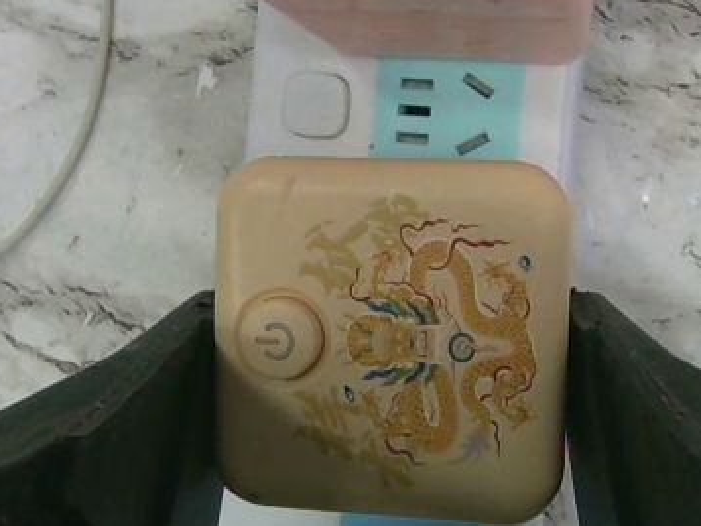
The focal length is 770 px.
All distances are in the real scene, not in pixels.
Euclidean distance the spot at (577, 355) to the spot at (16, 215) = 189 millimeters
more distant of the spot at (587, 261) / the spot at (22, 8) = The spot at (22, 8)
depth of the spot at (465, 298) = 114 millimeters
